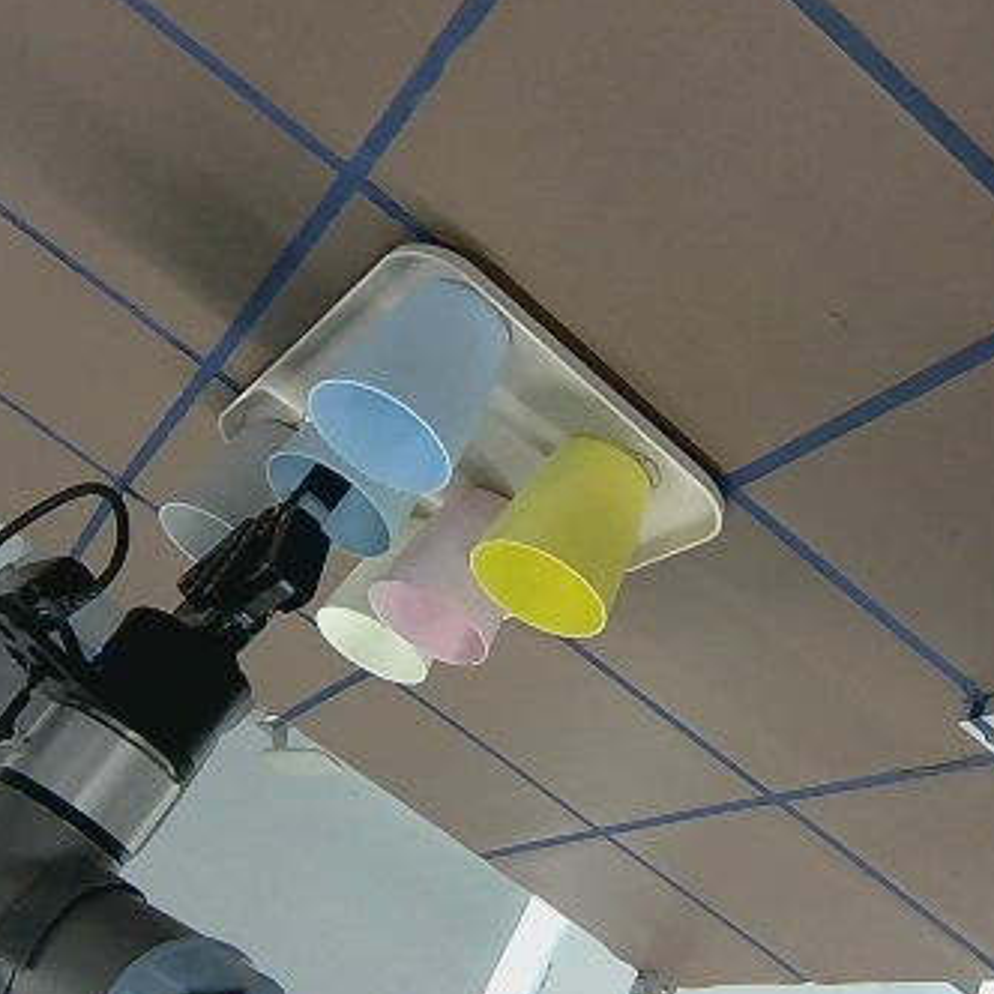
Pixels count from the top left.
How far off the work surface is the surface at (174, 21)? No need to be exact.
0 centimeters
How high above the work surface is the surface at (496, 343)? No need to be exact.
2 centimeters
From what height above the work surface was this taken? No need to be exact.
41 centimeters
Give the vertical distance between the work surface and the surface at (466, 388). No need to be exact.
5 centimeters
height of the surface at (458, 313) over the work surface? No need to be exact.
2 centimeters
